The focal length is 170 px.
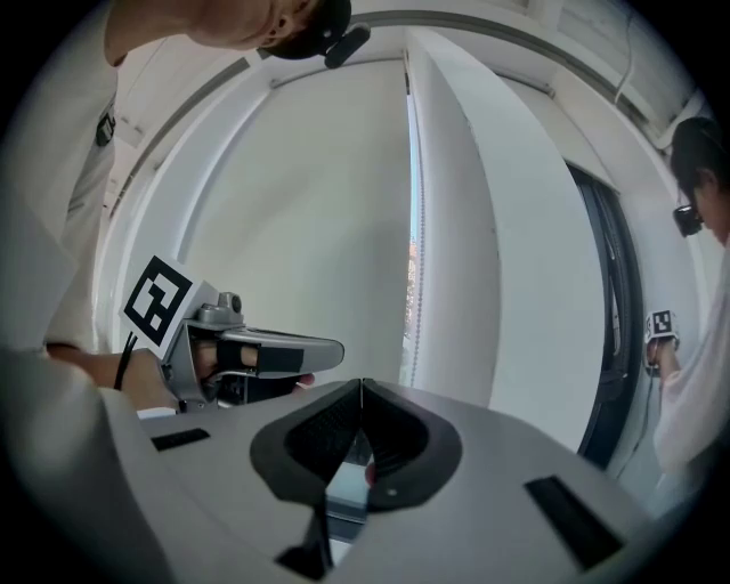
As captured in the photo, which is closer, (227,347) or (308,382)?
(227,347)

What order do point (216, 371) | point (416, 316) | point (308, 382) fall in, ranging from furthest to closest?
point (416, 316), point (308, 382), point (216, 371)

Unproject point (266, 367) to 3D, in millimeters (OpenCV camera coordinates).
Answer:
(-78, 59, 120)

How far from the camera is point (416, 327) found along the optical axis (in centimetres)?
25.8

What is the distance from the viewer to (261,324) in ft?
1.00

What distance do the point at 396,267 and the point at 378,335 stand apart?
4.56 inches

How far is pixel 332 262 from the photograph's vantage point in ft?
0.99

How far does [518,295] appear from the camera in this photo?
8.0 centimetres

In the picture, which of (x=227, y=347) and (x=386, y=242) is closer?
(x=227, y=347)

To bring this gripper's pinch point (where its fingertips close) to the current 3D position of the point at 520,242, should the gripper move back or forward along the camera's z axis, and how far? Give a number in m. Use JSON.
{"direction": "back", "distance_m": 0.024}

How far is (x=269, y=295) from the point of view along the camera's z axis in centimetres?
31.3

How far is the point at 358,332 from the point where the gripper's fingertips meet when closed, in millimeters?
170

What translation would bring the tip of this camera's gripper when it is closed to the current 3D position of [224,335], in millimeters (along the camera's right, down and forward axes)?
(-102, -20, 4)

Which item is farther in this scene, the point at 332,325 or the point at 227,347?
the point at 332,325

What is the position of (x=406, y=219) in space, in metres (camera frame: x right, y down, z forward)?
(0.074, -0.133, 0.290)

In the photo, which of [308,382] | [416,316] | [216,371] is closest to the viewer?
[216,371]

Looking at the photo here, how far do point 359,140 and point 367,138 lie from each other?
0.068 ft

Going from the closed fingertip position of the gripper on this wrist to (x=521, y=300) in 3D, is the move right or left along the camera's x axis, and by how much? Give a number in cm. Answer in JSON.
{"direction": "right", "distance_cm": 9.7}

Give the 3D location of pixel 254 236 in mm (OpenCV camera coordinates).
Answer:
(-250, -129, 342)

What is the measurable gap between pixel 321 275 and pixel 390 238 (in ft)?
0.46

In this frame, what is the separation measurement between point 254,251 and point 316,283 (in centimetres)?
17.5

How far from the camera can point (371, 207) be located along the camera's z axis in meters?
0.31

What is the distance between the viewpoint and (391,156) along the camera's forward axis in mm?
320

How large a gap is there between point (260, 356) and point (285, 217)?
31.8 cm

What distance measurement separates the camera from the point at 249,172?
390 mm

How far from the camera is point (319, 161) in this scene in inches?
13.76

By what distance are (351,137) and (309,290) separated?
0.40 m
